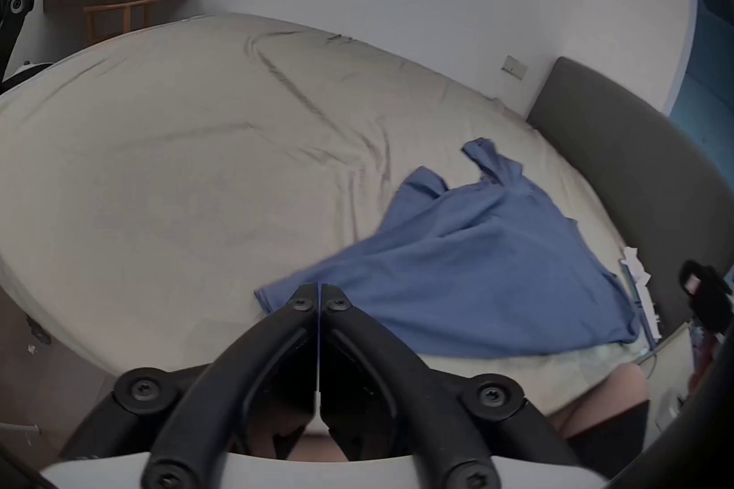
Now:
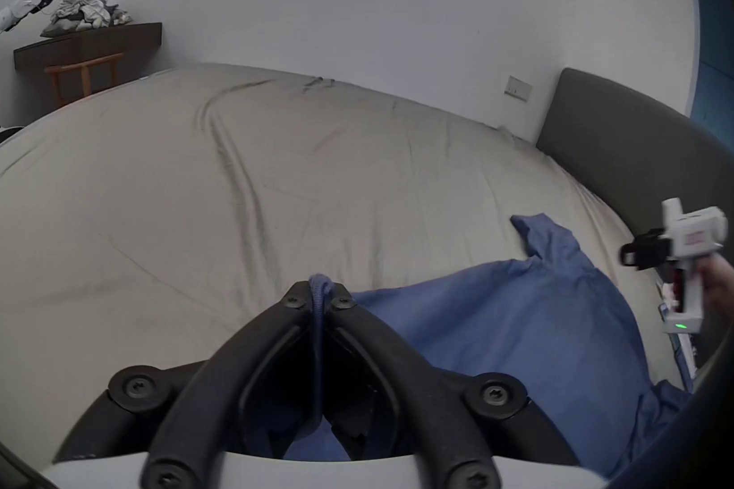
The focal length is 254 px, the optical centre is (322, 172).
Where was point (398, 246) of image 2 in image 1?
[400, 137]
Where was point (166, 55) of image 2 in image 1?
[197, 2]
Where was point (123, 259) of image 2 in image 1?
[220, 119]
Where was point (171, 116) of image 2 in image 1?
[224, 47]
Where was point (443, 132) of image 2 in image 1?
[441, 89]
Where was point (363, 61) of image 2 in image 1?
[378, 25]
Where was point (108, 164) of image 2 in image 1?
[185, 71]
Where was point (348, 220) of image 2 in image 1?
[368, 119]
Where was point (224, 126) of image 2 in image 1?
[271, 57]
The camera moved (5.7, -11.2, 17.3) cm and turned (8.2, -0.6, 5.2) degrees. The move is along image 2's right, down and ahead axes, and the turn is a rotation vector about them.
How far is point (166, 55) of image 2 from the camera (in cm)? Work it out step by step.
In image 1: (197, 2)
Lens distortion: too large to triangulate
Depth ≈ 119.9 cm
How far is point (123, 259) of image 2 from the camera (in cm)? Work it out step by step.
In image 1: (220, 119)
Lens distortion: too large to triangulate
Depth ≈ 21.3 cm
